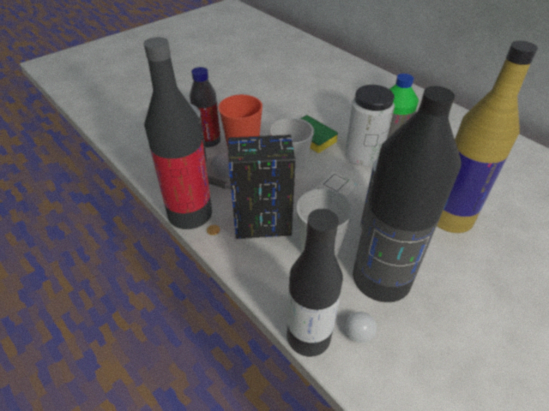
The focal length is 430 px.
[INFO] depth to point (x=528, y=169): 822mm.
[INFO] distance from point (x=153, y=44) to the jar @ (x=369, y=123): 390mm.
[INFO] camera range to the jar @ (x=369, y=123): 753mm.
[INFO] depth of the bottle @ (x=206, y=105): 799mm.
